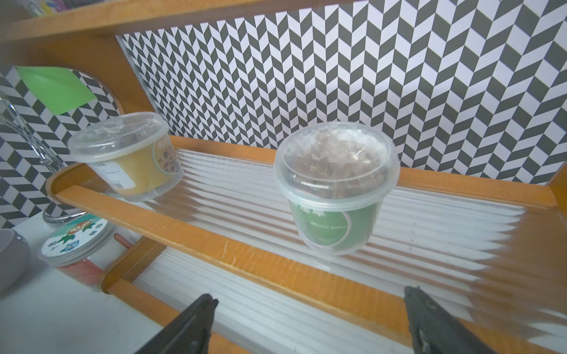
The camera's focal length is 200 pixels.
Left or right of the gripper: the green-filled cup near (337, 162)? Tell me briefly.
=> Right, I think.
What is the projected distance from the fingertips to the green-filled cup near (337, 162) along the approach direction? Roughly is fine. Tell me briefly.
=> Close to 5 cm.
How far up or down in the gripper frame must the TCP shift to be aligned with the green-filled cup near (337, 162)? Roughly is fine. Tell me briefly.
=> Estimate: 5 cm up.
